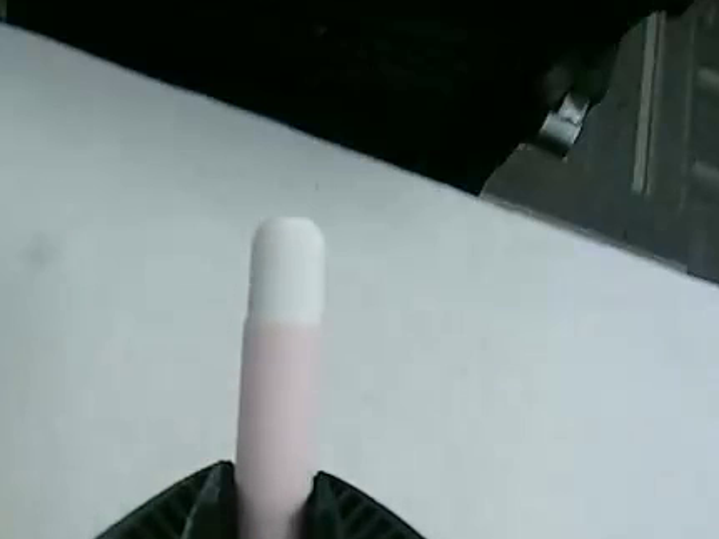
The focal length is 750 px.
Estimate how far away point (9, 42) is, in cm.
34.7
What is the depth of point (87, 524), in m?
0.289
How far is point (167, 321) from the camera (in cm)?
32.1
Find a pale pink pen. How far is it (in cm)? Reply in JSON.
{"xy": [281, 347], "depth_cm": 12.3}
